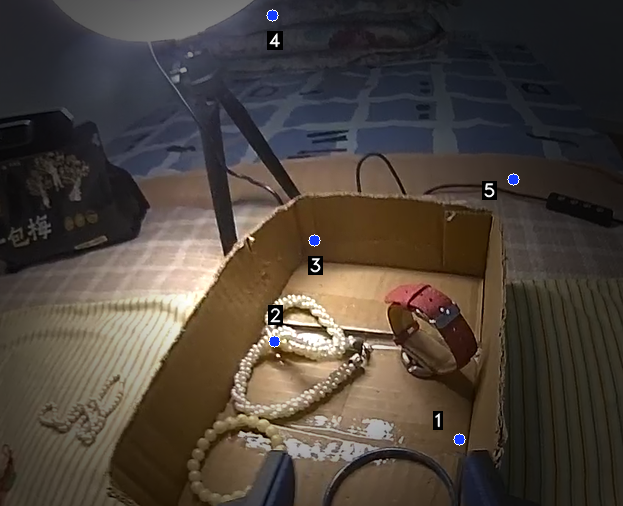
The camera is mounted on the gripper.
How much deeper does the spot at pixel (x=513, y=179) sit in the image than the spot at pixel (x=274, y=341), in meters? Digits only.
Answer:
0.159
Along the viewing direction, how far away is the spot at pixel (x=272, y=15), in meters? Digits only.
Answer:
1.022
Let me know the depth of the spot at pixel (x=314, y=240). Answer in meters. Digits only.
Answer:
0.379
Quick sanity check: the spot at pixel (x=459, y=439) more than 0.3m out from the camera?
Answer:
no
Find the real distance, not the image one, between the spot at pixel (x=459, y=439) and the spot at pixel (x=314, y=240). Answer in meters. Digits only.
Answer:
0.206
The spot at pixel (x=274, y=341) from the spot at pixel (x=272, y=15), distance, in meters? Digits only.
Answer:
0.975
